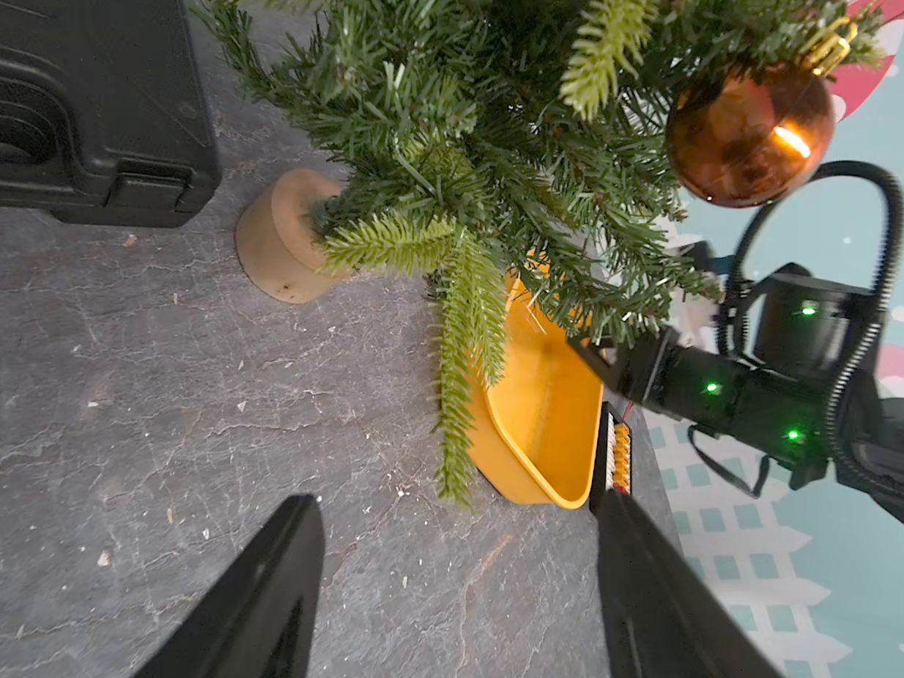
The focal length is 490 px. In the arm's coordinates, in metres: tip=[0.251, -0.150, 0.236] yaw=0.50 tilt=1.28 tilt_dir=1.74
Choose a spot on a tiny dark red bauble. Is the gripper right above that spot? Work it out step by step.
Tiny dark red bauble: at (750, 138)
Where the gripper would land: (72, 641)
Gap right in the image ≈ 0.049 m
Gap up in the image ≈ 0.106 m
Image right, in the arm's axes = (cos(yaw), sin(yaw)) = (cos(0.50), sin(0.50)) = (0.878, 0.479)
Image up, in the arm's axes = (-sin(yaw), cos(yaw)) = (-0.479, 0.878)
Move = gap right * image right + gap up * image up = 0.049 * (0.878, 0.479) + 0.106 * (-0.479, 0.878) = (-0.008, 0.117) m
Target = tip + move = (0.251, -0.150) + (-0.008, 0.117) = (0.243, -0.033) m
Distance to move = sqrt((-0.008)^2 + 0.117^2) = 0.117 m
Lined up (within 0.02 m)? 0.117 >= 0.02, so no
